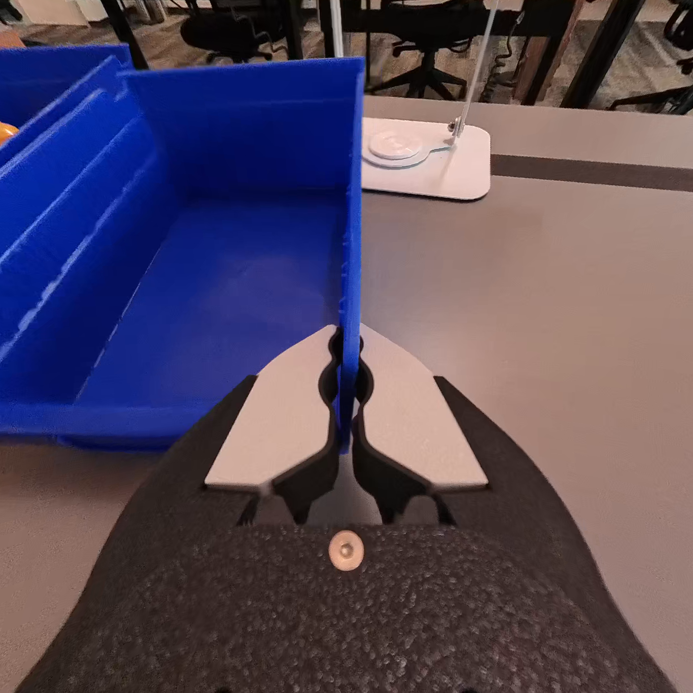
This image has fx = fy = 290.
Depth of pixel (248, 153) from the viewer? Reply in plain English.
Looking through the camera, pixel (248, 153) is about 11.5 inches away.
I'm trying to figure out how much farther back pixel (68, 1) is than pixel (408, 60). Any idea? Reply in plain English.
Measured from the camera, pixel (68, 1) sits behind pixel (408, 60) by 30.7 inches.
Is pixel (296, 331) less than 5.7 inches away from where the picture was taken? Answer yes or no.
no
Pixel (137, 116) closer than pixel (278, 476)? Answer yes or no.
no
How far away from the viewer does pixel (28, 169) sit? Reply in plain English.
The image puts pixel (28, 169) at a depth of 7.0 inches.
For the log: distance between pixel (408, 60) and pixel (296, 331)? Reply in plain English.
Pixel (296, 331) lies at a distance from pixel (408, 60) of about 133.2 inches.
